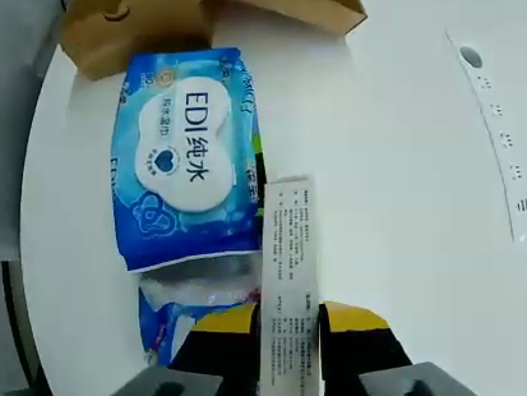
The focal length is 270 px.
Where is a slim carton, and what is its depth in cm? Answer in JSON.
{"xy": [290, 281], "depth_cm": 11.8}
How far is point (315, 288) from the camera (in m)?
0.11
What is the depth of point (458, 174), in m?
0.24
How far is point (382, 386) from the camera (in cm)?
5.3
